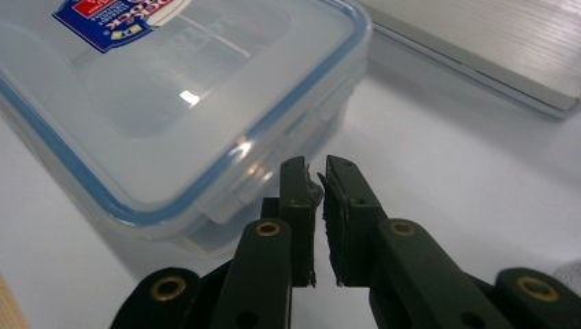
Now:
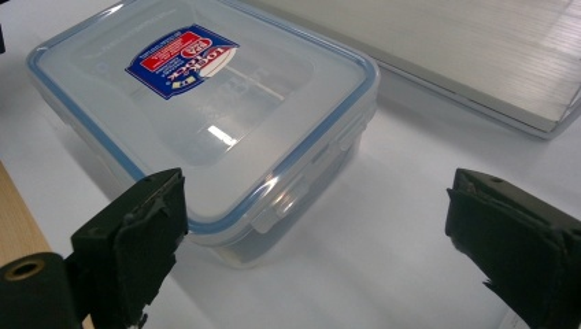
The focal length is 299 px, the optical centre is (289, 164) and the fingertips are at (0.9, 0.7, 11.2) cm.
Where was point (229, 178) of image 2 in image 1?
[180, 154]
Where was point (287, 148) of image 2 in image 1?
[254, 116]
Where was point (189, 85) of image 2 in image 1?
[133, 36]
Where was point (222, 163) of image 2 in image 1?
[171, 135]
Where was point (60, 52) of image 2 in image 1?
out of view
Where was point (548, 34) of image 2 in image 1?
out of view
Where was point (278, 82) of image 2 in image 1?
[245, 35]
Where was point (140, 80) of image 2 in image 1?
[70, 28]
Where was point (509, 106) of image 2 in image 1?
[522, 79]
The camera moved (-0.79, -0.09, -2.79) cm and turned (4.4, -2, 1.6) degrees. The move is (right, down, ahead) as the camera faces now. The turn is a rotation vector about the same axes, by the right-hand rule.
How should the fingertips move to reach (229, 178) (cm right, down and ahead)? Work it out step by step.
Match in image 1: (180, 154)
Lens distortion: small
Corrected for the turn = (180, 154) rotated by (-4.4, 2, -1.6) degrees = (192, 180)
Disparity in x = 192 - 229 = -37 px
Pixels from centre = 192 - 289 = -97 px
Depth = (focal length * move right - pixels from centre * move ahead) / disparity = (299 * (-0.79) - (-97) * (-2.79)) / (-37) = (-236.21 - 270.63) / (-37) = -506.84 / (-37) = 13.7 cm
Right of the camera = (x - centre x) * depth / focal length = (229 - 289) * 13.7 / 299 = -2.7 cm
Down from the camera = (y - centre y) * depth / focal length = (178 - 164) * 13.7 / 299 = 0.6 cm
From the fingertips = (right, down, depth) - fingertips = (-2.7, 0.6, 13.7) - (0.9, 0.7, 11.2) = (-3.6, -0.1, 2.5) cm
Between the fingers? no
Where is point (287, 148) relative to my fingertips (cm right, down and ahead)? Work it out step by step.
Match in image 1: (254, 116)
Lens distortion: small
Corrected for the turn = (254, 116) rotated by (-4.4, 2, -1.6) degrees = (264, 140)
Disparity in x = 264 - 287 = -23 px
Pixels from centre = 264 - 289 = -25 px
Depth = (focal length * move right - pixels from centre * move ahead) / disparity = (299 * (-0.79) - (-25) * (-2.79)) / (-23) = (-236.21 - 69.75) / (-23) = -305.96 / (-23) = 13.3 cm
Right of the camera = (x - centre x) * depth / focal length = (287 - 289) * 13.3 / 299 = -0.1 cm
Down from the camera = (y - centre y) * depth / focal length = (148 - 164) * 13.3 / 299 = -0.7 cm
From the fingertips = (right, down, depth) - fingertips = (-0.1, -0.7, 13.3) - (0.9, 0.7, 11.2) = (-1.0, -1.4, 2.1) cm
Between the fingers? no
